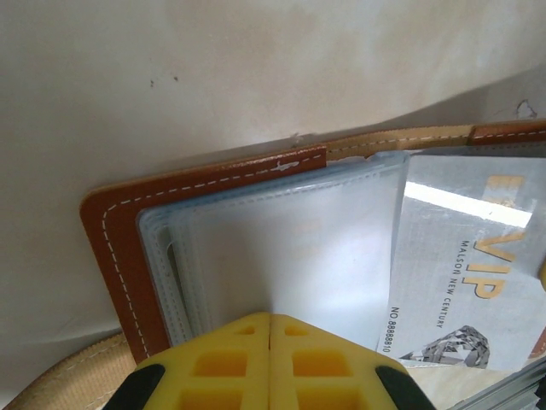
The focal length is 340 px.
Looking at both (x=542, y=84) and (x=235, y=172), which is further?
(x=542, y=84)

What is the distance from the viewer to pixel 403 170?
0.088 metres

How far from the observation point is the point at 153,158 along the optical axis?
72mm

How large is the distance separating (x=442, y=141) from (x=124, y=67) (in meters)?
0.080

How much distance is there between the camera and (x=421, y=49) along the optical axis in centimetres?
8.6

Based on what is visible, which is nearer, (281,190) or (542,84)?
(281,190)

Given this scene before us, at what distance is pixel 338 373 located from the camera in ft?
0.231

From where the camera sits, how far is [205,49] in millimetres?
66

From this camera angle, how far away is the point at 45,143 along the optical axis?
0.063 m

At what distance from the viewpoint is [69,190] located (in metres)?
0.068

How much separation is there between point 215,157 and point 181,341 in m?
0.049

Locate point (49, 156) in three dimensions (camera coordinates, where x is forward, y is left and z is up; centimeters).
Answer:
(6.4, 4.2, 1.0)

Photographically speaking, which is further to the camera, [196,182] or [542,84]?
[542,84]

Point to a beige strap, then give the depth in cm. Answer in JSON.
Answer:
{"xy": [60, 376], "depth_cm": 8.2}

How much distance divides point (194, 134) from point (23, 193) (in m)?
0.035

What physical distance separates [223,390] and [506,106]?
11.8cm

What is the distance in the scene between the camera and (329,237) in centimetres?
8.7

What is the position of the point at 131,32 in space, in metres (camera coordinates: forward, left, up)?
(0.060, 0.025, 0.032)
